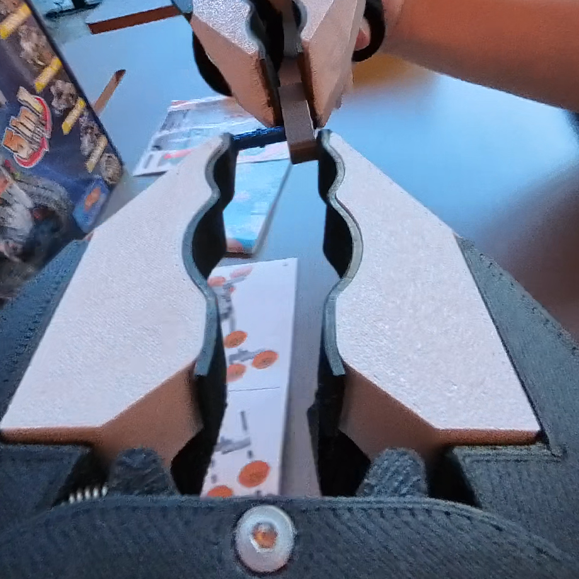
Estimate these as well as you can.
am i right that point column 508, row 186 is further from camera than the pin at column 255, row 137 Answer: yes
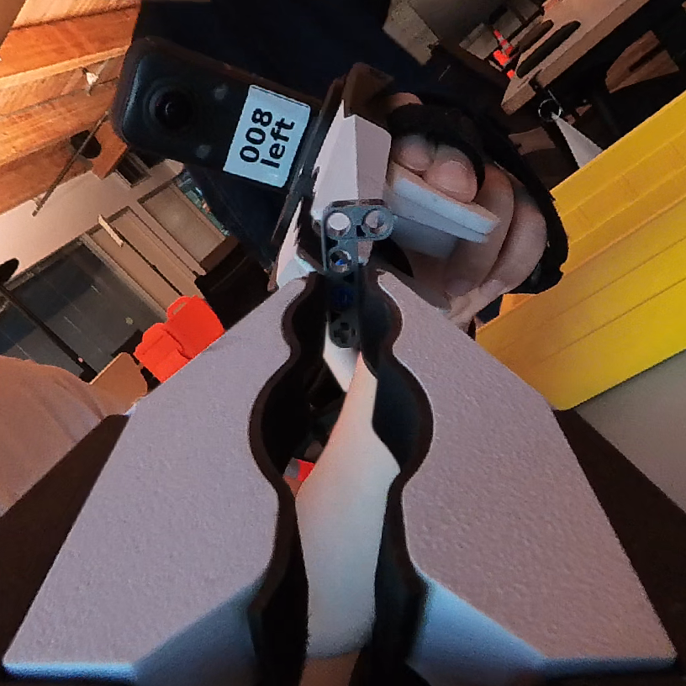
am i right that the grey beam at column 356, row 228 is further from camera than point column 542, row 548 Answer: yes
